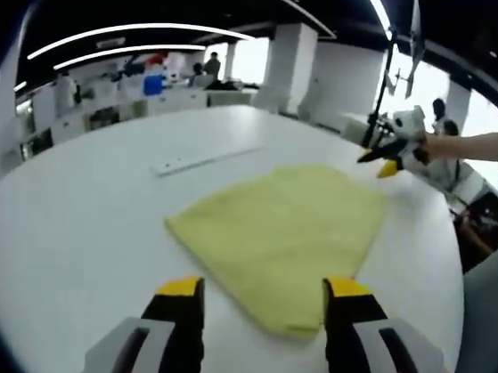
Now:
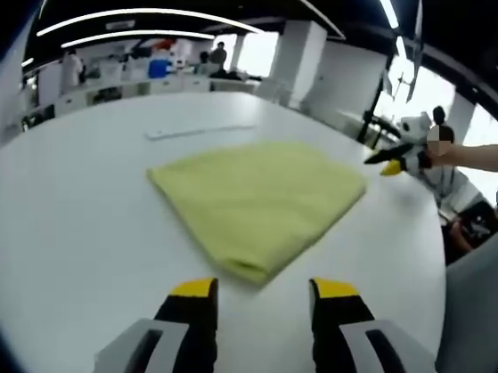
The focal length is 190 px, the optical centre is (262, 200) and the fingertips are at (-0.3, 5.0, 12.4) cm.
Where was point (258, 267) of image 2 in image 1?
[310, 328]
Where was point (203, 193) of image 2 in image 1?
[232, 247]
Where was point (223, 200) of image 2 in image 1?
[254, 254]
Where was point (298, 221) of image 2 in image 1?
[332, 263]
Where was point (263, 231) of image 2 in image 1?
[302, 284]
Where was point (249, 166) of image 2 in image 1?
[271, 203]
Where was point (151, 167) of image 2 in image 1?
[168, 217]
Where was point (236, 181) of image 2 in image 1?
[262, 226]
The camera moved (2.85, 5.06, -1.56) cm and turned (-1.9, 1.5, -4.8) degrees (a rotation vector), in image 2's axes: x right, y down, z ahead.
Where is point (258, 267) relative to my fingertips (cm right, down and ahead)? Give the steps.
Same point in image 1: (310, 328)
Lens distortion: too large to triangulate
Estimated depth ≈ 15.7 cm
Right of the camera ≈ -0.3 cm
Down from the camera ≈ 5.8 cm
From the fingertips = (right, down, depth) - fingertips = (-0.3, 5.8, 15.7) - (-0.3, 5.0, 12.4) = (0.0, 0.8, 3.3) cm
If I closed now, would that point be between the fingertips? no
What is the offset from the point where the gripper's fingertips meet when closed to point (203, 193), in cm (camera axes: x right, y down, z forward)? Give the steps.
Same point in image 1: (232, 247)
Lens distortion: small
Without the rotation = (232, 247) rotated by (1.9, -1.5, 4.8) degrees = (224, 238)
Disparity in y = 238 - 193 = 45 px
Pixels from centre = 238 - 200 = 38 px
Depth = (focal length × move down - pixels from centre × move ahead) / disparity = (190 × 5.06 - 38 × (-1.56)) / 45 = (961.4 - (-59.28)) / 45 = 1020.68 / 45 = 22.7 cm
Right of the camera ≈ -7.3 cm
Down from the camera ≈ -0.8 cm
From the fingertips = (right, down, depth) - fingertips = (-7.3, -0.8, 22.7) - (-0.3, 5.0, 12.4) = (-7.0, -5.8, 10.3) cm
If I closed now, would that point be between the fingertips? no
